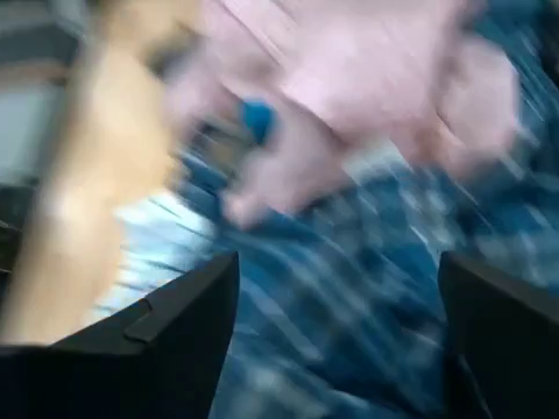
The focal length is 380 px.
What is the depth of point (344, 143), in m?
0.204
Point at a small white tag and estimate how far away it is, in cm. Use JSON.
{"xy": [372, 162], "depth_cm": 20.1}
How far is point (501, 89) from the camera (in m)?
0.196
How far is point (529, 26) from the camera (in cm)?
28.4
